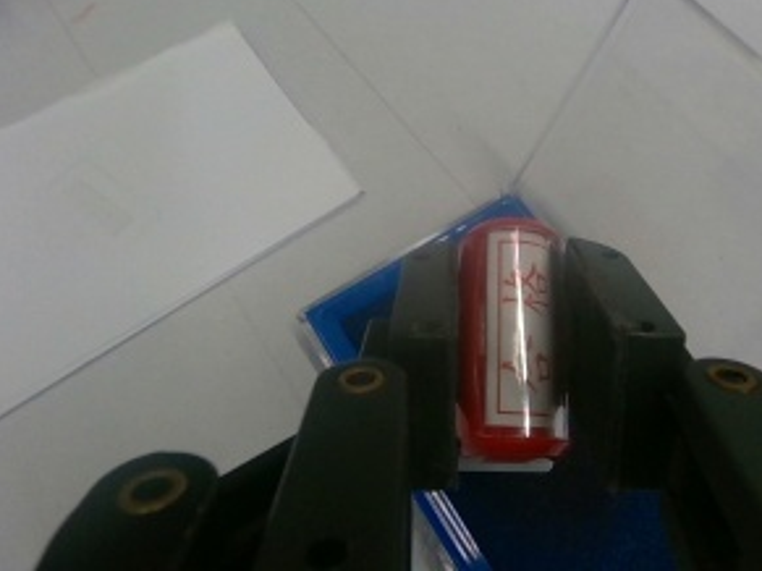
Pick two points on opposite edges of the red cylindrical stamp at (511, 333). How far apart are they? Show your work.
Physical size ≈ 4.3 cm
Opposite edges: (508, 218), (515, 459)
Size in the image = √((515 − 508)² + (459 − 218)²) = 241 px
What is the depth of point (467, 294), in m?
0.100
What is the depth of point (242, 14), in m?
0.259
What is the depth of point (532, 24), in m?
0.261
